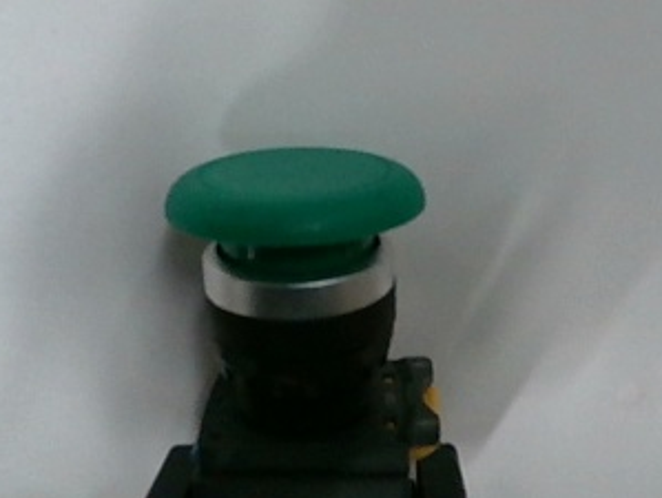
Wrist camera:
Check whether the distance from the camera to pixel (240, 149) is below 8cm. No.
In this image, which is closer: pixel (118, 417) or pixel (111, 43)? pixel (111, 43)
Depth reading at pixel (45, 295)? I need it in centimeters. 16.5
How far away does pixel (547, 54) sit from the point where this was shot? I need it in centimeters. 15.8
Estimate the distance from the camera to pixel (80, 412). I need it in centimeters. 17.4
